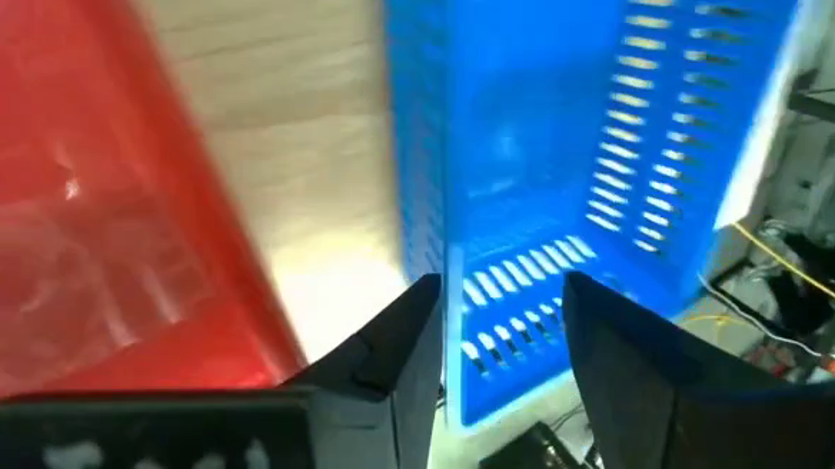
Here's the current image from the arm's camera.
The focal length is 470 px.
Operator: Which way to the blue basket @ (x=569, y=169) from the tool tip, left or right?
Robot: Going by the photo, right.
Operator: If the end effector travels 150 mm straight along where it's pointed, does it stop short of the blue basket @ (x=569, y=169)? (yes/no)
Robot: No
